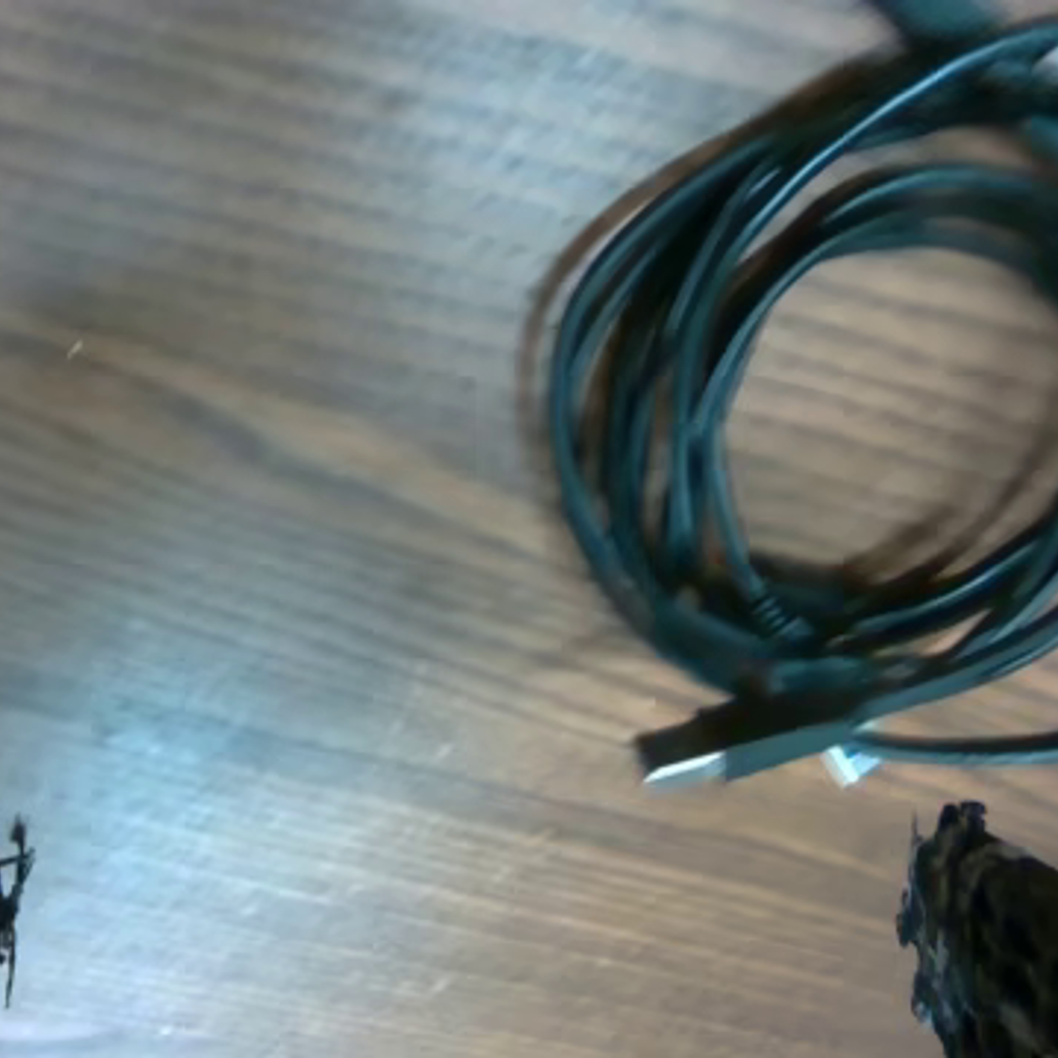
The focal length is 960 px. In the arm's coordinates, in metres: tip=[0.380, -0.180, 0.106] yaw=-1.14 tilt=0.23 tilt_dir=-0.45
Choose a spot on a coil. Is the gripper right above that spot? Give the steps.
Coil: at (639, 483)
Spot straight below the gripper: (370, 531)
Offset right in the picture ~ 0.057 m
Offset up in the picture ~ 0.009 m
Picture right, in the arm's axes = (cos(yaw), sin(yaw)) = (cos(-1.14), sin(-1.14)) = (0.418, -0.909)
Picture up, in the arm's axes = (-sin(yaw), cos(yaw)) = (0.909, 0.418)
Move = offset right * picture right + offset up * picture up = 0.057 * (0.418, -0.909) + 0.009 * (0.909, 0.418) = (0.032, -0.048) m
Goal = tip + move = (0.380, -0.180) + (0.032, -0.048) = (0.412, -0.228) m
Distance to move = sqrt(0.032**2 + (-0.048)**2) = 0.058 m
Lined up (within 0.02 m)? 0.058 >= 0.02, so no
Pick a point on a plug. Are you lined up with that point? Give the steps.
Plug: at (733, 756)
Spot straight below the gripper: (370, 531)
Offset right in the picture ~ 0.058 m
Offset up in the picture ~ -0.027 m
Picture right, in the arm's axes = (cos(yaw), sin(yaw)) = (cos(-1.14), sin(-1.14)) = (0.418, -0.909)
Picture up, in the arm's axes = (-sin(yaw), cos(yaw)) = (0.909, 0.418)
Move = offset right * picture right + offset up * picture up = 0.058 * (0.418, -0.909) + (-0.027) * (0.909, 0.418) = (0.000, -0.064) m
Goal = tip + move = (0.380, -0.180) + (0.000, -0.064) = (0.380, -0.244) m
Distance to move = sqrt(0.000**2 + (-0.064)**2) = 0.064 m
Lined up (within 0.02 m)? 0.064 >= 0.02, so no
